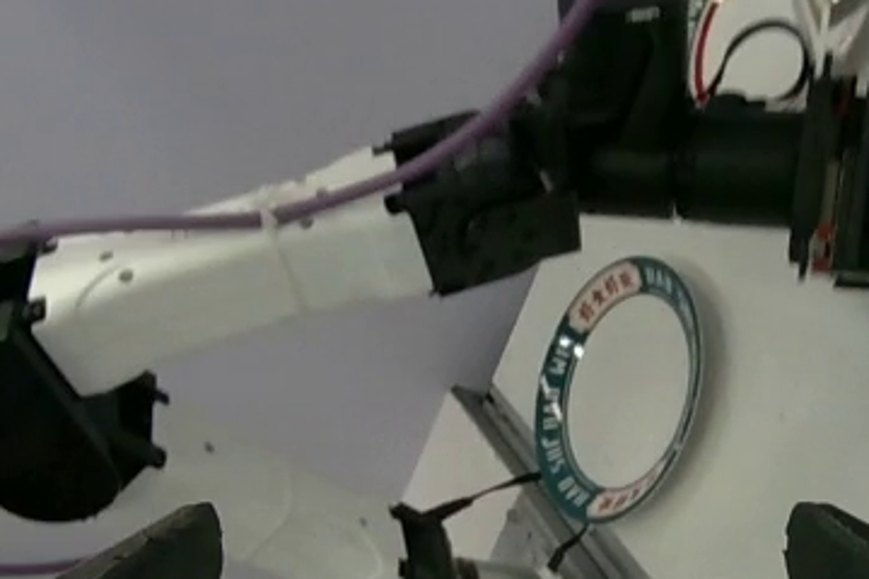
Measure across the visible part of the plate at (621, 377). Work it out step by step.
True span ~ 19.7 cm
Edges: (575, 518), (661, 262)
Span in the image = sqrt((661 - 575)**2 + (518 - 262)**2) = 270 px
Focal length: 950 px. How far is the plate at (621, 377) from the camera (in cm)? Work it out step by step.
Depth = focal length * true span / span in the image = 950 * 19.7 / 270 = 69.3 cm
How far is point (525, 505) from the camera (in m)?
0.780
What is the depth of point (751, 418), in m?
0.594
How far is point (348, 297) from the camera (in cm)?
43.9
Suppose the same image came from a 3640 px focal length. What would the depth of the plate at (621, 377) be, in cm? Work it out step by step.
Depth = focal length * true span / span in the image = 3640 * 19.7 / 270 = 265.6 cm
